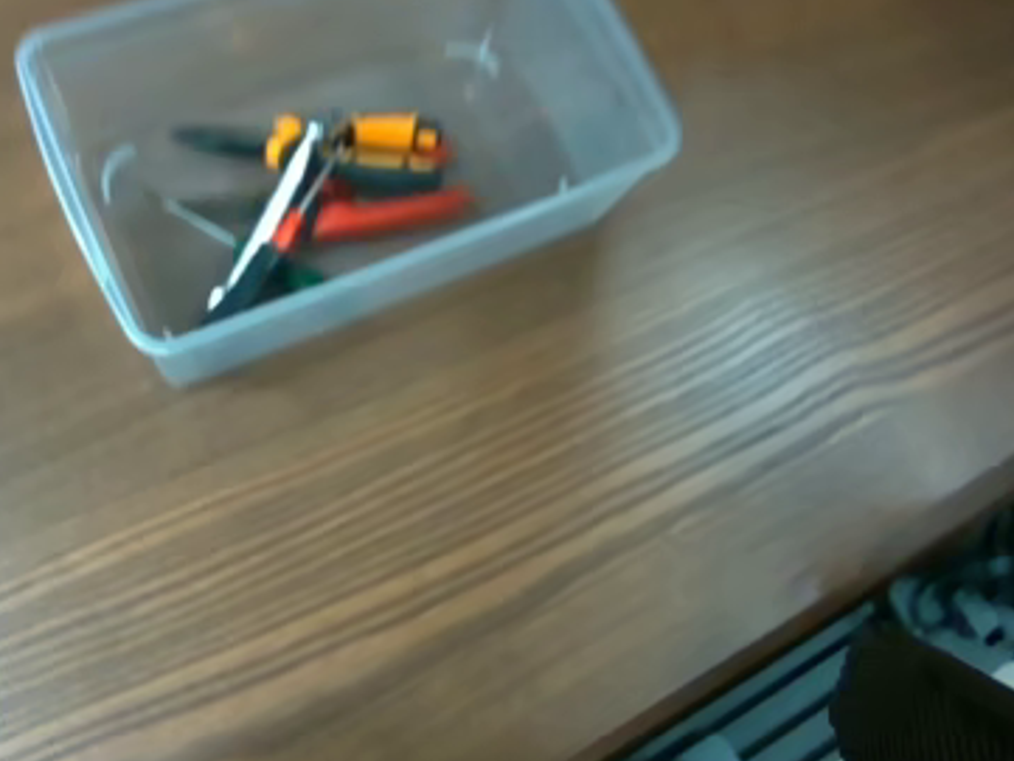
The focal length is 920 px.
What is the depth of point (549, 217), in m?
0.483
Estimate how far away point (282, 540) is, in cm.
48.5
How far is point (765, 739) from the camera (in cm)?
48.0
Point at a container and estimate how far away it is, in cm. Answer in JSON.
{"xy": [448, 18], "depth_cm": 59.0}
